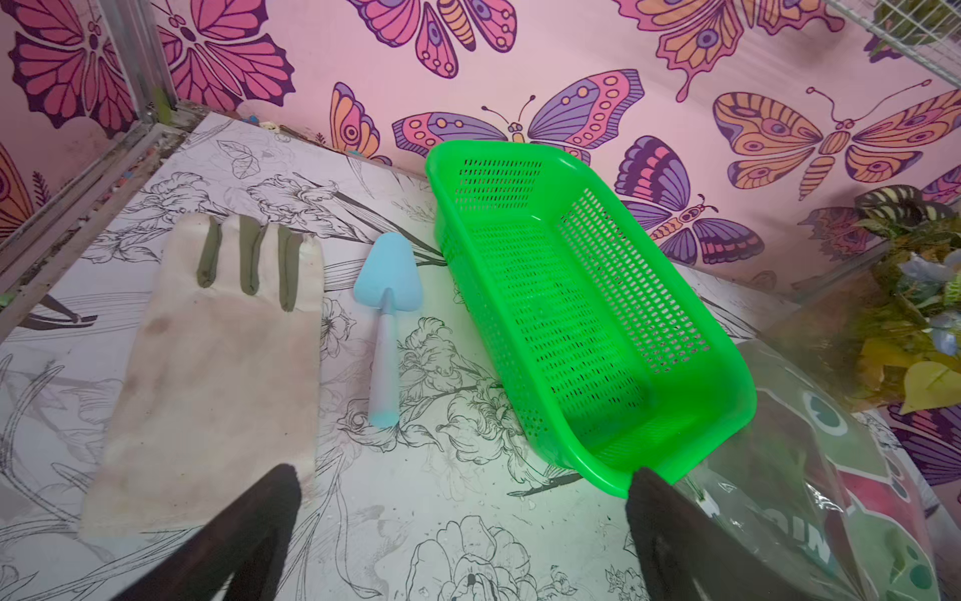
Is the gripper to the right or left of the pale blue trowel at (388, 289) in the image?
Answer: Right.
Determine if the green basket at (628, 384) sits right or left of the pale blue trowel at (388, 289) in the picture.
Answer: Right.
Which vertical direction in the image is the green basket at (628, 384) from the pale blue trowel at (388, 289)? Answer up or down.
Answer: Down.
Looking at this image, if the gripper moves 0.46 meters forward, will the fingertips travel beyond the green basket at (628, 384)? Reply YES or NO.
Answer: YES.
